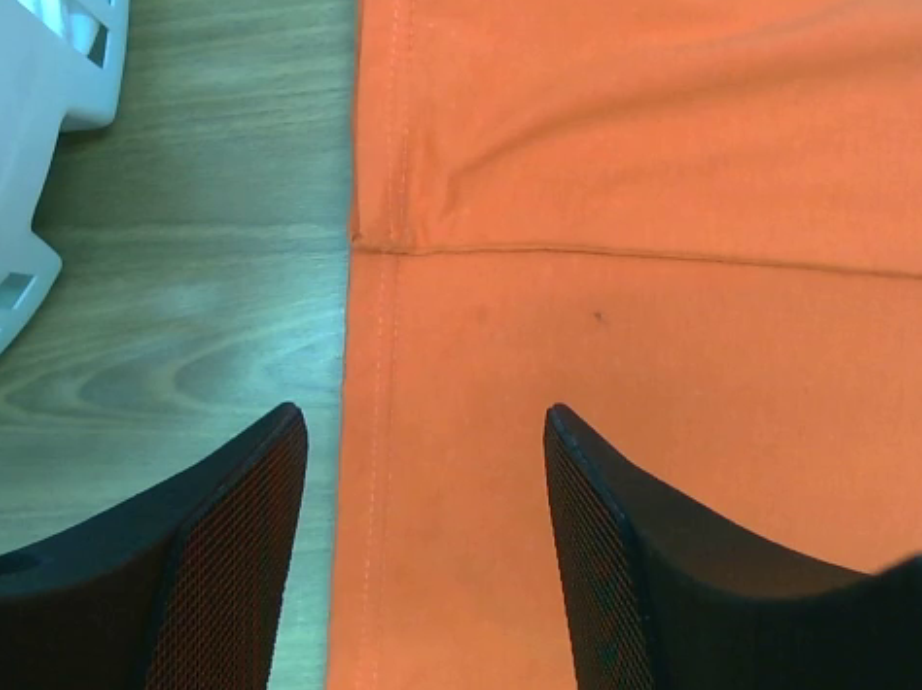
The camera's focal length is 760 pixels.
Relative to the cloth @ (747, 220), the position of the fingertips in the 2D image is lower.
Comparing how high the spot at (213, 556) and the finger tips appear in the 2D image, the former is lower.
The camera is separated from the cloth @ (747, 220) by 26 centimeters.
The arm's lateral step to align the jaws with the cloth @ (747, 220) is 11 centimeters to the right.
